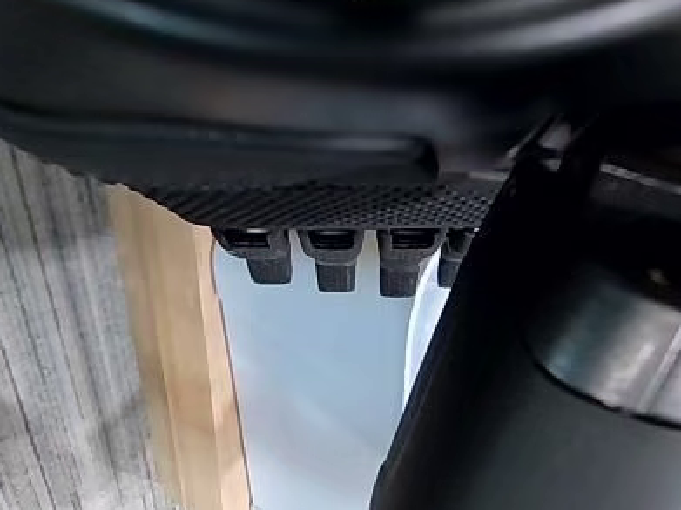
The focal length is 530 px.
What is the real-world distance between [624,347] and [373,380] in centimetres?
33.2

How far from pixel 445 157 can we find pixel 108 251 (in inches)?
24.74

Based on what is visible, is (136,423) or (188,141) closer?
(188,141)

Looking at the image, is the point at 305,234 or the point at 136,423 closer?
the point at 305,234

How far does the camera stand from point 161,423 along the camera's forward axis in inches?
26.25

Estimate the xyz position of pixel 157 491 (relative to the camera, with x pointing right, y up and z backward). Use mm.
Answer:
(-264, -341, -738)

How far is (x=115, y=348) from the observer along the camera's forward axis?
2.136ft

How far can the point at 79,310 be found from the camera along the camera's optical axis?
24.16 inches

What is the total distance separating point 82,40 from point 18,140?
0.02 metres

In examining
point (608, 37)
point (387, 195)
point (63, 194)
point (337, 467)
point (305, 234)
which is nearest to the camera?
point (608, 37)

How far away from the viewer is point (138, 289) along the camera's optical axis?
61.6cm

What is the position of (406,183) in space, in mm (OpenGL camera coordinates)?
(8, 8, -62)

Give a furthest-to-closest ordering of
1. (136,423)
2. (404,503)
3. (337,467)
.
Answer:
(136,423), (337,467), (404,503)

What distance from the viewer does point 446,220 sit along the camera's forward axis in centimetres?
9.4

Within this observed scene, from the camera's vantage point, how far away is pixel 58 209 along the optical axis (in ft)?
1.90

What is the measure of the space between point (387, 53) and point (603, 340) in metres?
0.03

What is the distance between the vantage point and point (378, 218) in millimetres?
95

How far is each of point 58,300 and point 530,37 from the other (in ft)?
2.11

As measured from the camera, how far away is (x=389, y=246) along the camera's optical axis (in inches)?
5.80

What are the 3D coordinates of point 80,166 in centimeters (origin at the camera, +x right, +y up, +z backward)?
(-2.7, 0.9, -5.9)

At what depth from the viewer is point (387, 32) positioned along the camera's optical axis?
0.149 feet

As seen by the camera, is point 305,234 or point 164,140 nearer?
point 164,140

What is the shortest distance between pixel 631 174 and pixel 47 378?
2.223 feet
